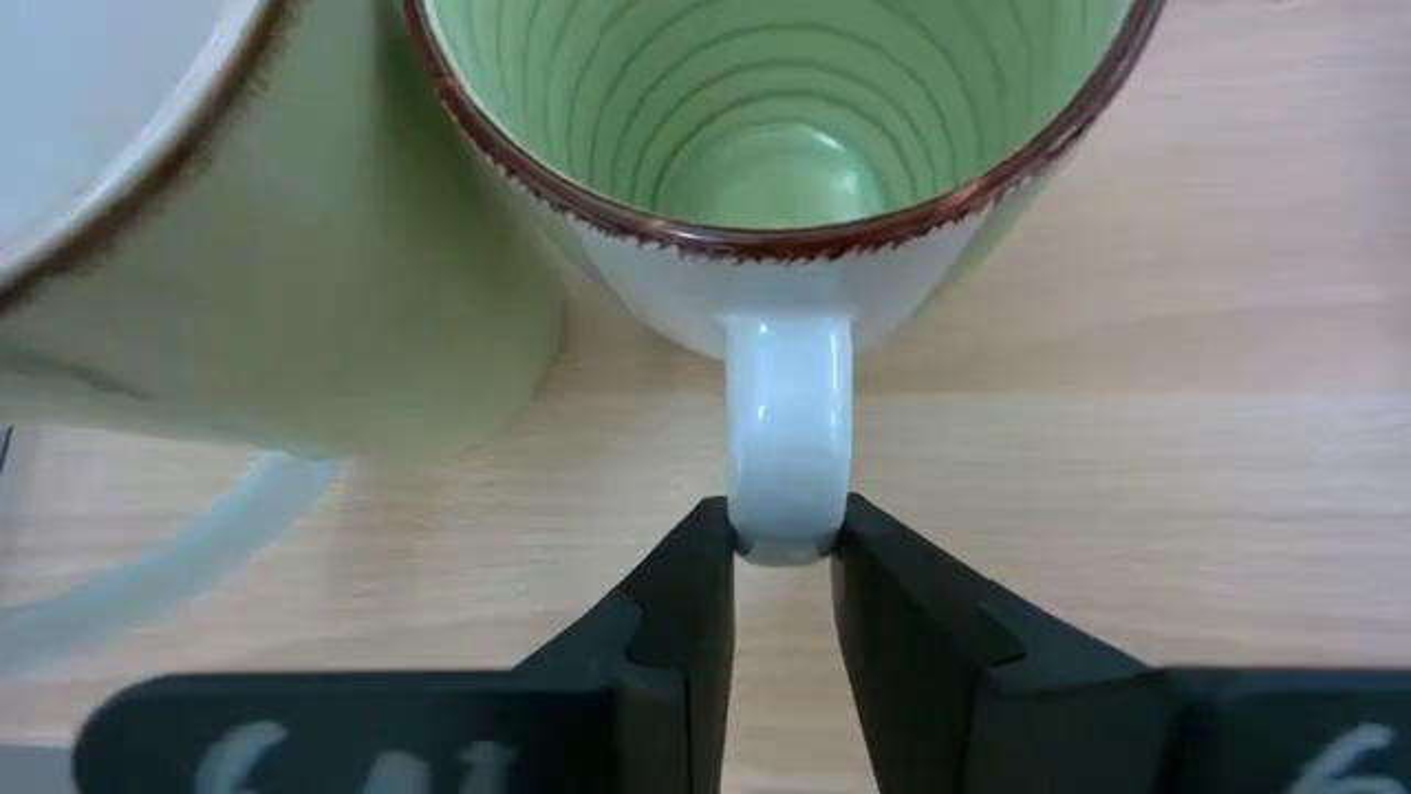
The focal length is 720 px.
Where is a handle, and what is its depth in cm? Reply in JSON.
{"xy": [785, 349], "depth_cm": 8.2}
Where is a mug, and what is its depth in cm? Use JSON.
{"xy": [785, 153], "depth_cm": 15.1}
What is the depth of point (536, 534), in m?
0.164
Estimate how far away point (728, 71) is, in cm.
13.3
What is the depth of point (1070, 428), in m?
0.157
